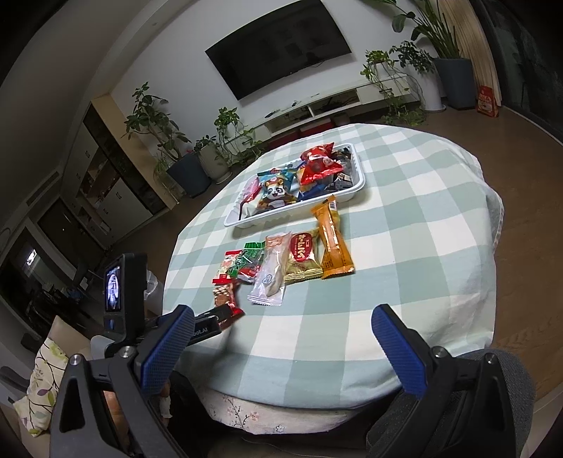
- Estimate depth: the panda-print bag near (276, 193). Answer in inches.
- 15.1 inches
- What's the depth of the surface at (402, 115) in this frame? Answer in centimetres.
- 146.6 centimetres
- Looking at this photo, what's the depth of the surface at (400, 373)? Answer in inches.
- 2.8 inches
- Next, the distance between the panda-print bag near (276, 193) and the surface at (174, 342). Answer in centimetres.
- 33.2 centimetres
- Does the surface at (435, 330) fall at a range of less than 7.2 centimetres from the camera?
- nope
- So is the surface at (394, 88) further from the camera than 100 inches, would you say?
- nope
